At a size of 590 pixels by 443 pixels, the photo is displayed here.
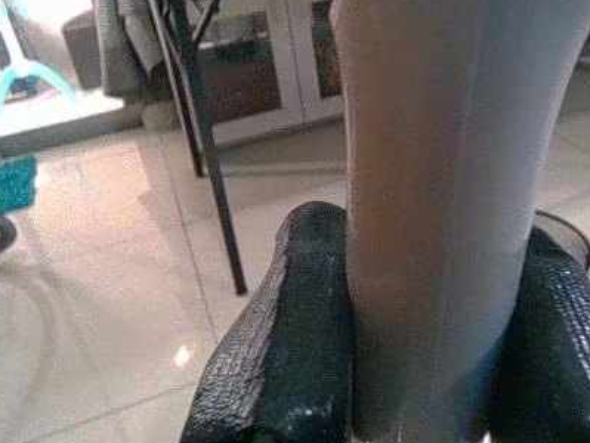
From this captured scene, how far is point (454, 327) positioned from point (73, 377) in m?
1.085

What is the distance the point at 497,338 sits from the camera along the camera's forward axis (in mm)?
68

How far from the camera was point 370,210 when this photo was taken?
6.1 cm

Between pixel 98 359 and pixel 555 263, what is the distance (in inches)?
42.97

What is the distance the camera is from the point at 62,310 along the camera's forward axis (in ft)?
3.937

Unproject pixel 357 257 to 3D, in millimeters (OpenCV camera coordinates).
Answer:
(7, 4, 67)

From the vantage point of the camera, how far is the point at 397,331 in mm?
66

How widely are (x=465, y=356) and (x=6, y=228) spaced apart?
4.453 ft

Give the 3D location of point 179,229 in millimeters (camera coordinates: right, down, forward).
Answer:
(-249, 17, 1368)

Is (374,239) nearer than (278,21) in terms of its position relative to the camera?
Yes

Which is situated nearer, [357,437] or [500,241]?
[500,241]

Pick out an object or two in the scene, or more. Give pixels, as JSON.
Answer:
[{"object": "pale handle", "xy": [456, 121]}]

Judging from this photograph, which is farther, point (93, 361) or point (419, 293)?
point (93, 361)

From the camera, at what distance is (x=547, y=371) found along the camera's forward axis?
6.2cm

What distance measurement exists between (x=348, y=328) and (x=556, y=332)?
0.023 meters

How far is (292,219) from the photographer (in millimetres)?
82

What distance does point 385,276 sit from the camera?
6.4 centimetres

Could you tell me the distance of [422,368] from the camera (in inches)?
2.68
